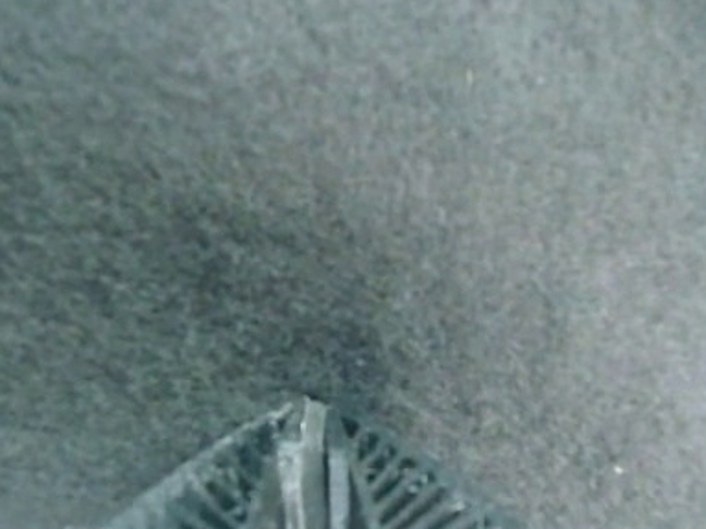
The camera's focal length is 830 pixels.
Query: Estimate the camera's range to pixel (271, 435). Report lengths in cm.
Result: 12.1 centimeters
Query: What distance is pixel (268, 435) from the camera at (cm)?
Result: 12.1 centimeters
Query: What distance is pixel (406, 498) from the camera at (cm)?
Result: 10.5 centimeters
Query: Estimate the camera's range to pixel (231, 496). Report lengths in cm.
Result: 10.5 centimeters
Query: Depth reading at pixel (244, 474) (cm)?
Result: 11.1 centimeters
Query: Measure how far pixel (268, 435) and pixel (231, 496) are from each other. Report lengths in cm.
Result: 1.7 centimeters
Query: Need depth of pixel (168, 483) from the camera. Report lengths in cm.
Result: 10.5 centimeters
